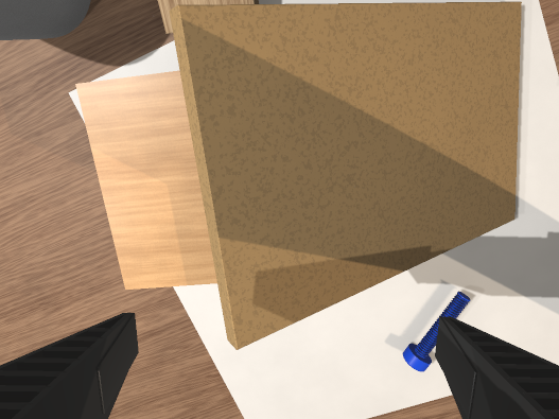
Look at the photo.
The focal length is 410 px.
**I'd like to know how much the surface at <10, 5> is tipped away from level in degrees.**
87

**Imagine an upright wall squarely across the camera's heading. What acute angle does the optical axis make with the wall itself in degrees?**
19

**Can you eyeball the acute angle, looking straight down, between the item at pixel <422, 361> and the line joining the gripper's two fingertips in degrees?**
62

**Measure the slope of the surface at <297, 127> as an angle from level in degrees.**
37

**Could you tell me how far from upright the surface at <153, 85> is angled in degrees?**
90

